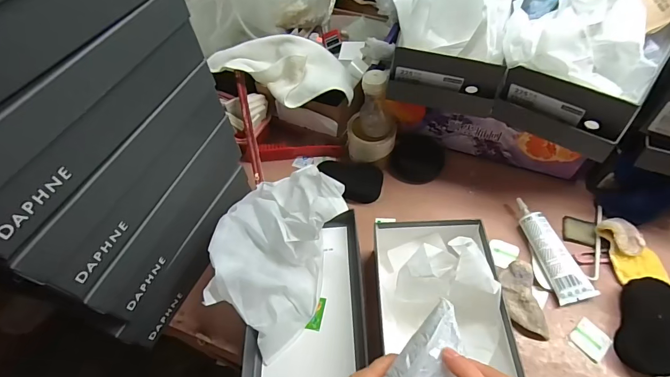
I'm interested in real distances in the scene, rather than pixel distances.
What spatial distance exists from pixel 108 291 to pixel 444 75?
0.53m

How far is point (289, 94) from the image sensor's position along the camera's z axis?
0.64 m

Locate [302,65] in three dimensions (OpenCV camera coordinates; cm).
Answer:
(-5.9, -22.6, 66.4)

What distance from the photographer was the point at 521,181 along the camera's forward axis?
659mm

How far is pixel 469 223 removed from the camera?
0.53 metres

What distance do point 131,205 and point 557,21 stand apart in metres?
0.56

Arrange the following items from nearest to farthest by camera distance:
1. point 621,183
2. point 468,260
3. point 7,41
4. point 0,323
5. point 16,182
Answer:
point 7,41 < point 16,182 < point 468,260 < point 621,183 < point 0,323

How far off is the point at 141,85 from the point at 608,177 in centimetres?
70.0

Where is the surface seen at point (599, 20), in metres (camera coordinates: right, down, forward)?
(0.302, -0.192, 0.413)

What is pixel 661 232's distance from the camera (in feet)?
1.93

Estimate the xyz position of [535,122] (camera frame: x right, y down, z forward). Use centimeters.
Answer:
(29.4, -9.7, 53.0)

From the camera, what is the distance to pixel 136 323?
1.598 feet

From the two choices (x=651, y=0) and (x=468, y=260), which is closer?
(x=468, y=260)

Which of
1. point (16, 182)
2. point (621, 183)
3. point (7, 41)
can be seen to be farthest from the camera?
point (621, 183)

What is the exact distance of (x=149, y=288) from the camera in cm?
48.6

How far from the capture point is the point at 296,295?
1.751ft

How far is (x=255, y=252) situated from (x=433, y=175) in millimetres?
357

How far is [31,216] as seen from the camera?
1.048 feet

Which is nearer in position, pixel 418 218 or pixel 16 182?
pixel 16 182

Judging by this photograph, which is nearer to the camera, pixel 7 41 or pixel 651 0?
pixel 7 41

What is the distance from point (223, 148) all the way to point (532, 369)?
53.9 centimetres

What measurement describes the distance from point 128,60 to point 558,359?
2.100ft

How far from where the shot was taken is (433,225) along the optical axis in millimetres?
550
